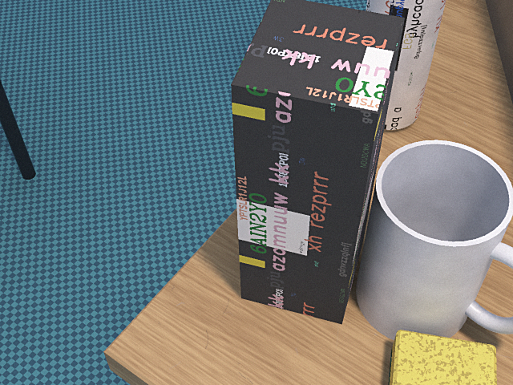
nearest to cam (the surface at x=329, y=18|the surface at x=210, y=368):
The surface at x=329, y=18.
the surface at x=70, y=312 depth (from camera):
126.8 cm.
the box seen at x=309, y=150 distance from viewpoint:
34.1 cm.
depth to the surface at x=403, y=51:
49.8 cm.
estimated 3D distance, the surface at x=402, y=325 to the box seen at x=309, y=150:
14.9 cm.
